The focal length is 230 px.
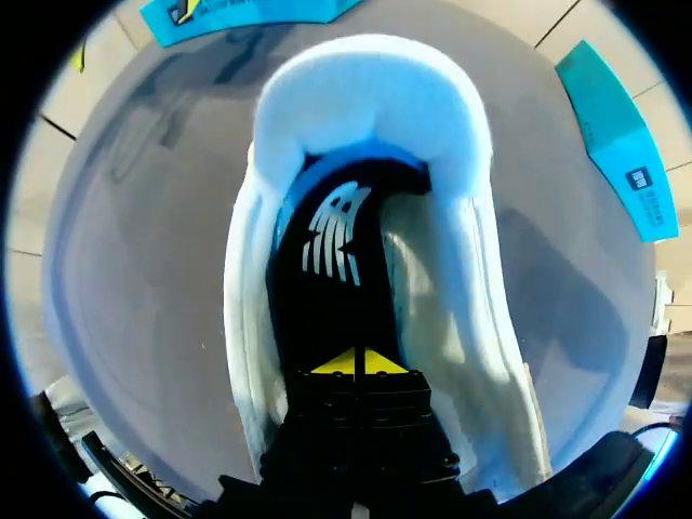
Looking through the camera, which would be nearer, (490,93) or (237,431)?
(237,431)

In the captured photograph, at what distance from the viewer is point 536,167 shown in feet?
0.529

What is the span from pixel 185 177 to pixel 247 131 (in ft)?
0.206

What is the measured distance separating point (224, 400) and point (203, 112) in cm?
24.6

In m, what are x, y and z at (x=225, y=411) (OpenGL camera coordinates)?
(-0.104, -0.111, -0.125)

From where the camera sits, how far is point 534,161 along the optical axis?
0.161m

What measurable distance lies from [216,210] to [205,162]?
0.152ft

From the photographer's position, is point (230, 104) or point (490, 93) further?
point (490, 93)

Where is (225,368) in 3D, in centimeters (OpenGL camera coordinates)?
(-9.6, -7.2, -12.8)

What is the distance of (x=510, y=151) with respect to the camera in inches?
6.23

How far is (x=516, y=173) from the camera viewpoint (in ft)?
0.515

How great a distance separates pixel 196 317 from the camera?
5.05 inches

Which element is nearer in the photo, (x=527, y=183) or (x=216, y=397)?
(x=216, y=397)

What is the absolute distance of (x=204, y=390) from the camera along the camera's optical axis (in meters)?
0.125

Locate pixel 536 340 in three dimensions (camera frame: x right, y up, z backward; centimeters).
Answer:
(15.6, -6.6, -15.0)

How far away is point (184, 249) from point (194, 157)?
0.077 m

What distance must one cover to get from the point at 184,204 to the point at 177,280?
0.190ft

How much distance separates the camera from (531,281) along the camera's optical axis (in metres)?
0.152

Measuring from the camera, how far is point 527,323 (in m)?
0.150

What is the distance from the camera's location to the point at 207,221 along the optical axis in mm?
133

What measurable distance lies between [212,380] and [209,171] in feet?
0.514
